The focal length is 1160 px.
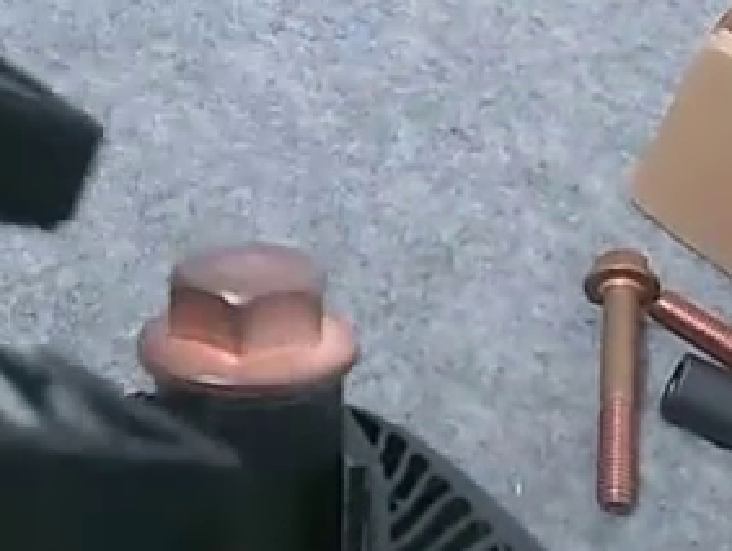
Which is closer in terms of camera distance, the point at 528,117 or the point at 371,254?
the point at 371,254

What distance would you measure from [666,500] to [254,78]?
0.177 metres

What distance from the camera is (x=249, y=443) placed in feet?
0.364

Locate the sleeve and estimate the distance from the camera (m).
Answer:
(252, 482), 0.113 m

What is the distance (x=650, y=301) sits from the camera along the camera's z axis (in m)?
0.330

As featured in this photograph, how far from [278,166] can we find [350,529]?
0.768ft

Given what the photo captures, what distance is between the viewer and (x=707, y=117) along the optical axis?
32.3cm

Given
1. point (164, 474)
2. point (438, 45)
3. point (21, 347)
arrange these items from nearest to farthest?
1. point (164, 474)
2. point (21, 347)
3. point (438, 45)

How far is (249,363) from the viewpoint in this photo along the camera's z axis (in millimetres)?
108

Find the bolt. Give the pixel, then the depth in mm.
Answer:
(244,322), 106 mm

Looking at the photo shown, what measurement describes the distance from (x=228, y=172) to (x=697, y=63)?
0.135 meters

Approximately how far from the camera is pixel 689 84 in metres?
0.322

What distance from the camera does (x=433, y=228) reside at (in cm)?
34.3

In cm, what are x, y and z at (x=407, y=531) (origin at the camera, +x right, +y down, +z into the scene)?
(0.4, 2.3, 10.8)

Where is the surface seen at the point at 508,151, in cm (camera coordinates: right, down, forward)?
(4.5, -3.9, 36.8)

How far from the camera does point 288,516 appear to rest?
0.383 ft

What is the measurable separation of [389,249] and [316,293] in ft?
0.742

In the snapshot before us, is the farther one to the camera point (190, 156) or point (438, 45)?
point (438, 45)

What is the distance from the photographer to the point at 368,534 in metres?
0.110
